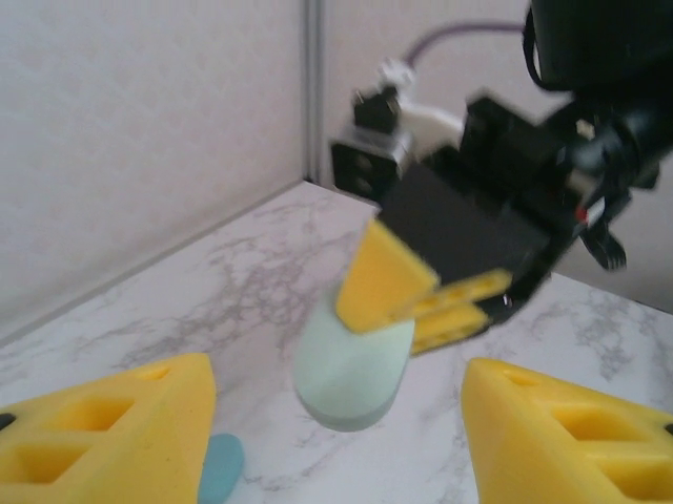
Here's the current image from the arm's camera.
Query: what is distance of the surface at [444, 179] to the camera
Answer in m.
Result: 0.164 meters
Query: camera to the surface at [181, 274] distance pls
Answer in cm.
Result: 61.0 centimeters
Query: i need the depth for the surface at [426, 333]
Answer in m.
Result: 0.177 meters
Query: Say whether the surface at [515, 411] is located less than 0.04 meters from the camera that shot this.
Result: no
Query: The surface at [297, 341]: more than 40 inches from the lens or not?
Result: no
